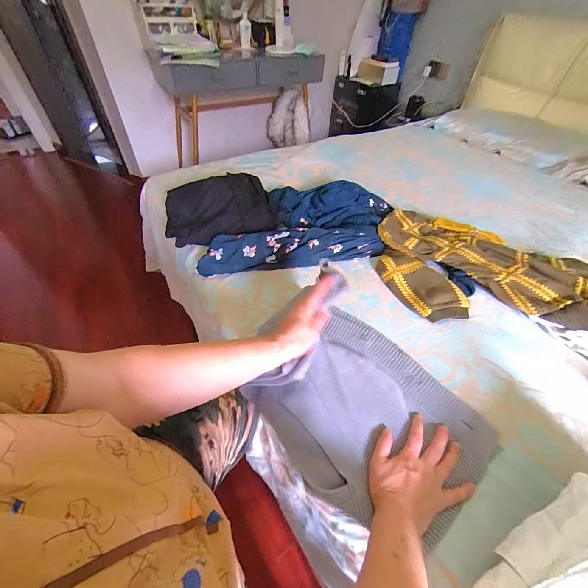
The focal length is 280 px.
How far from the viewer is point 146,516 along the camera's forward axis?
211 millimetres

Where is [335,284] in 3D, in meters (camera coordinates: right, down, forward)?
(0.075, -0.018, 0.499)

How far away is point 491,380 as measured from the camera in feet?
1.782

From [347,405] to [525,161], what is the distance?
1.521m

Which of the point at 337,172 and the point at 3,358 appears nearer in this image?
the point at 3,358

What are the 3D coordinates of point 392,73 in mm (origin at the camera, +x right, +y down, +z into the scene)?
(775, -1738, 2186)

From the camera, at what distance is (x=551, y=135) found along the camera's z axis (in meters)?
1.290

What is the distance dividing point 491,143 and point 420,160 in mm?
511

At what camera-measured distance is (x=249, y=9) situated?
2.055m

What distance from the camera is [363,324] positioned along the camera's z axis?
61.2cm

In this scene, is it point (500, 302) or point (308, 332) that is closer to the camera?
point (308, 332)

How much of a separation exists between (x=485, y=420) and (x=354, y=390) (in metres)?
0.232

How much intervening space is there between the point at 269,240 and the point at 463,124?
1551 mm

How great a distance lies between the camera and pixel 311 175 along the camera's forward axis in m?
1.134

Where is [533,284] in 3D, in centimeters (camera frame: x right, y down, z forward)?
(54.8, -2.1, 63.4)

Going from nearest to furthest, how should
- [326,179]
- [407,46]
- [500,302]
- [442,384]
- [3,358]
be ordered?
1. [3,358]
2. [442,384]
3. [500,302]
4. [326,179]
5. [407,46]

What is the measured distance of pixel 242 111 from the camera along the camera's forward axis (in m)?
2.206

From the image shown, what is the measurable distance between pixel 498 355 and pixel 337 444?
0.406 m

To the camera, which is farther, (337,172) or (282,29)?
(282,29)

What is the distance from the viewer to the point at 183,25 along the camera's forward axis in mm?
1441

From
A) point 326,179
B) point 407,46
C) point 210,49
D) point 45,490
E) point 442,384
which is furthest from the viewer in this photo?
point 407,46

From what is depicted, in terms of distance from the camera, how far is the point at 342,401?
0.490 meters

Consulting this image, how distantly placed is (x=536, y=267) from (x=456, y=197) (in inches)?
18.80
